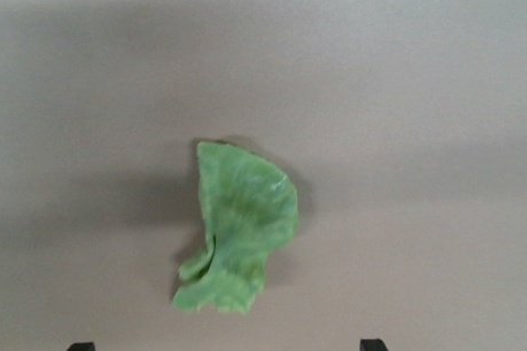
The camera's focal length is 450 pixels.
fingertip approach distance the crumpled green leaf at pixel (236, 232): 13.0 cm
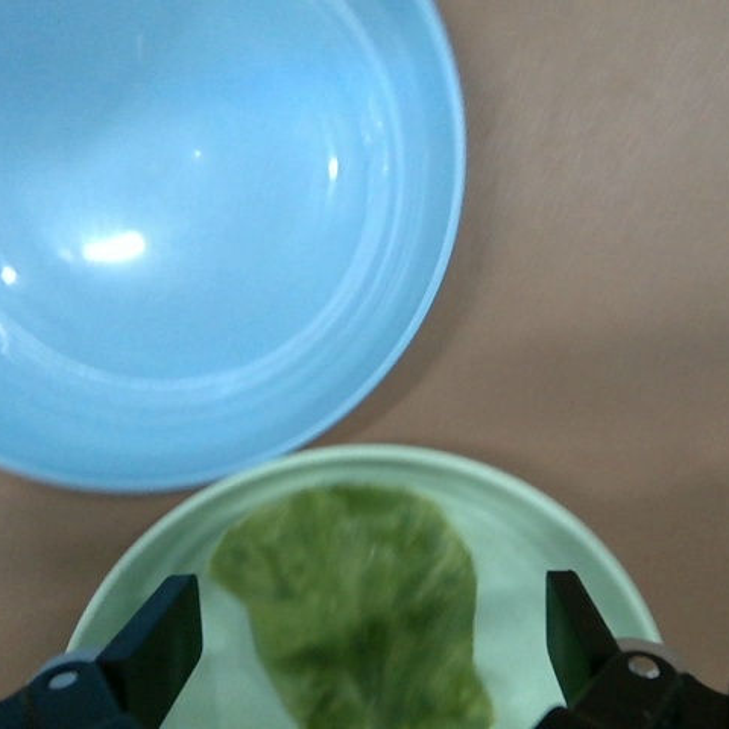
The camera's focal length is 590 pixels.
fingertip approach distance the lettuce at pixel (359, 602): 2.4 cm
